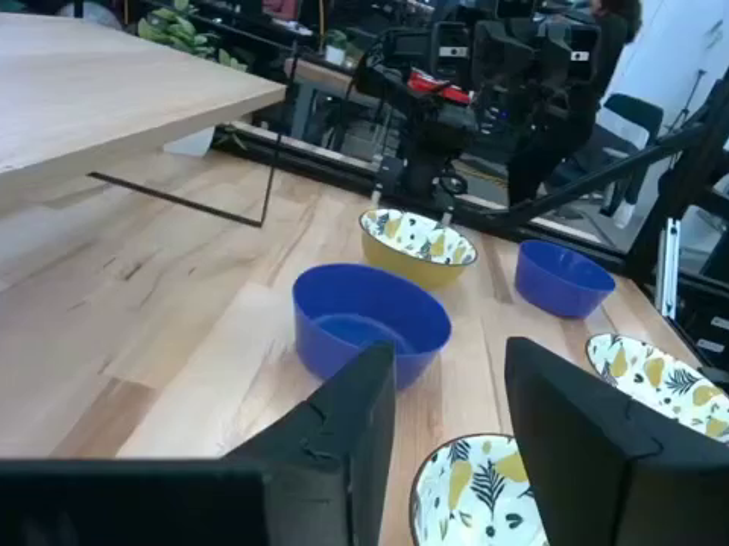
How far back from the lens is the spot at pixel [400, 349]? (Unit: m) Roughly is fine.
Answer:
About 0.40 metres.
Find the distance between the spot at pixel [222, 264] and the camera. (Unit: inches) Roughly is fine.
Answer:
About 18 inches.
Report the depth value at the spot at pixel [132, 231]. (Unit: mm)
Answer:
About 468 millimetres.
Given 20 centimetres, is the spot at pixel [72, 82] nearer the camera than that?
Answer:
No.
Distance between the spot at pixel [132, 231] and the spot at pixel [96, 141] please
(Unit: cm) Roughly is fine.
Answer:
About 27 centimetres.
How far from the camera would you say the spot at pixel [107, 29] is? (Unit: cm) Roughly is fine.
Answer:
About 47 centimetres.
